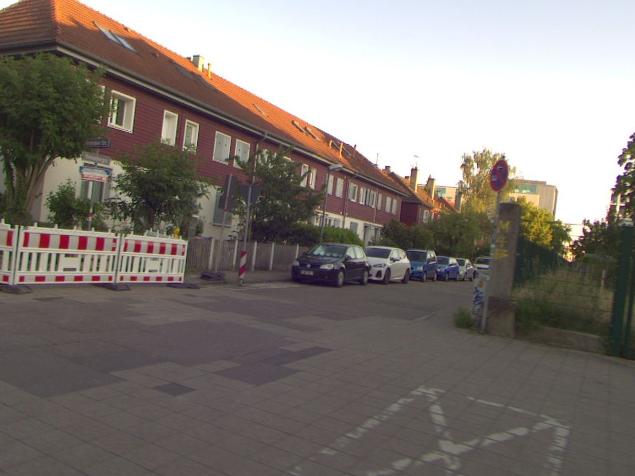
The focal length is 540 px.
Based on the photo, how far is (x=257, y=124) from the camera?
25.6 meters

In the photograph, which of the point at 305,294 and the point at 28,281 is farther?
the point at 305,294

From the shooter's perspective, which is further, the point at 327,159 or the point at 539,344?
the point at 327,159

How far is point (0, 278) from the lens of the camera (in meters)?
8.79

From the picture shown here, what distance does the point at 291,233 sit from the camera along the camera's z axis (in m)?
24.9

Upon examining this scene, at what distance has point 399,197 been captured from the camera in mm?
45288

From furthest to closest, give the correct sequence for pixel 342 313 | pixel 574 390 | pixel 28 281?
1. pixel 342 313
2. pixel 28 281
3. pixel 574 390

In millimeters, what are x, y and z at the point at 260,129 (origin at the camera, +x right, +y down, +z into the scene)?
(-2684, -4823, 24996)

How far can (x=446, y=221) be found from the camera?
48609mm

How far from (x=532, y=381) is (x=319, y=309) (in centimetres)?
556

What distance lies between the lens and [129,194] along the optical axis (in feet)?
51.1

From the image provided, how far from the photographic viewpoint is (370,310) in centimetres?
1313

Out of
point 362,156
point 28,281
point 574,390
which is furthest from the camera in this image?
point 362,156

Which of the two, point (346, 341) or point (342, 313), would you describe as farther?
point (342, 313)

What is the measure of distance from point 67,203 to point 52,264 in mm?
1619

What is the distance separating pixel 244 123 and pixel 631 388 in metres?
19.1

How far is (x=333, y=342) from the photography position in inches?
321

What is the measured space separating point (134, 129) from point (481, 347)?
14.4 m

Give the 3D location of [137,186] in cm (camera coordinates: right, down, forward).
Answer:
(-502, -138, 1476)

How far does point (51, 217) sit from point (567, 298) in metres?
14.1

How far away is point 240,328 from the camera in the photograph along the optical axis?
27.3 feet

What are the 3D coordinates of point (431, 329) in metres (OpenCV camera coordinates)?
(2.19, 1.70, 10.69)

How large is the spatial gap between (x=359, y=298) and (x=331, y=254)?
3.76 meters
